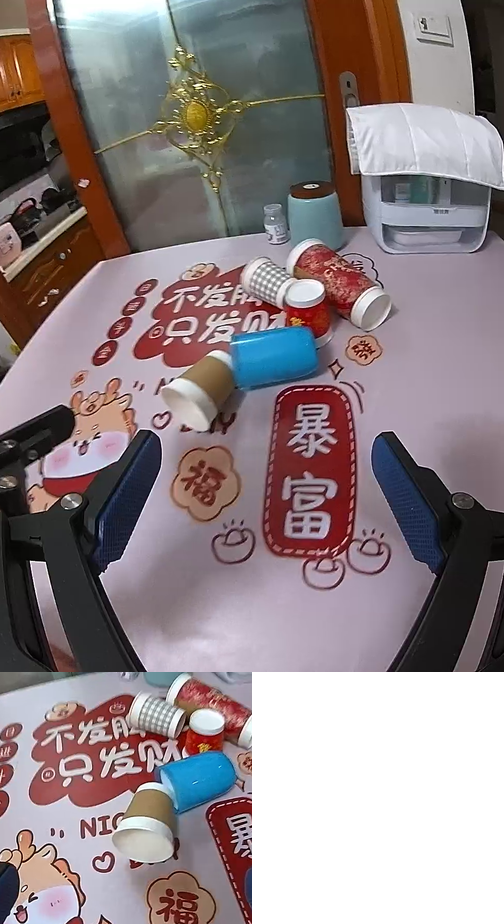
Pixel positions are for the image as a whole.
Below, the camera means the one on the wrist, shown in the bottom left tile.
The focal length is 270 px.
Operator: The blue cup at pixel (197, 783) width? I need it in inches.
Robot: It measures about 2.6 in.
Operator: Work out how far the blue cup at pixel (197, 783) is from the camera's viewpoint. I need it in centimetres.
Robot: Looks like 35.4 cm.
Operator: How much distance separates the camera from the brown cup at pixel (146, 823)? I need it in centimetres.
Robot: 30.4 cm.
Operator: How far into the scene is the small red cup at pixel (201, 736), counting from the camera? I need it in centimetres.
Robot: It's roughly 39.6 cm from the lens.
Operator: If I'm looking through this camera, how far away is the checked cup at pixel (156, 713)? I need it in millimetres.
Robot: It's roughly 457 mm from the lens.
